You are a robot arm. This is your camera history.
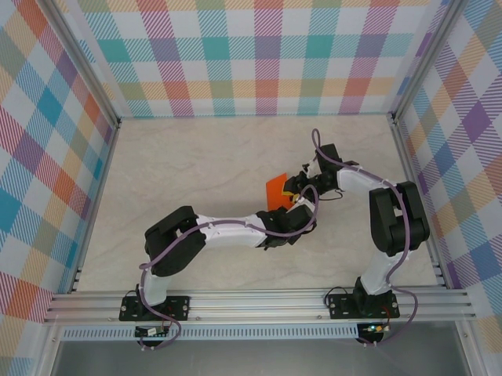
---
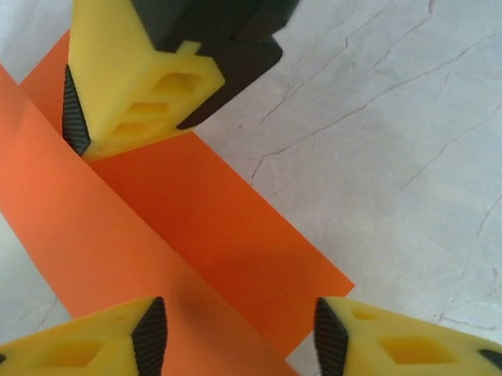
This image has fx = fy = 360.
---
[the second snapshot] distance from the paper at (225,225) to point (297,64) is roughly 76 mm
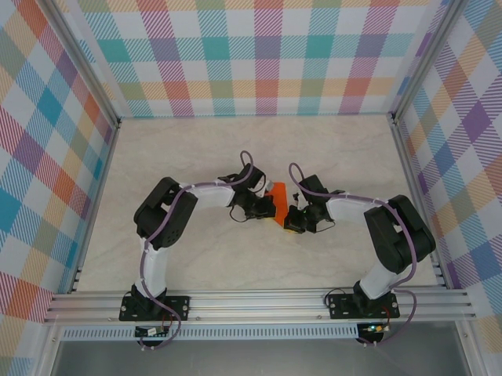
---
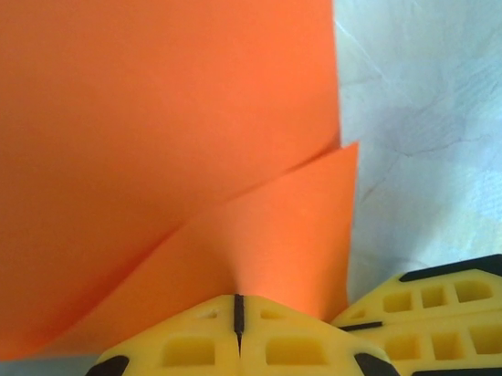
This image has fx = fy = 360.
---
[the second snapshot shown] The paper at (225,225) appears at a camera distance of 148 mm.
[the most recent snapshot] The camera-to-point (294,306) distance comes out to 114 mm.
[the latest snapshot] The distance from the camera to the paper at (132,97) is 62 mm.
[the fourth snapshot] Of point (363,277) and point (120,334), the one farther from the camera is point (363,277).
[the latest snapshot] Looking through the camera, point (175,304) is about 81 mm away.
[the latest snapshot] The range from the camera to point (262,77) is 81 mm.
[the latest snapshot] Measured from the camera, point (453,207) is 195 mm away.
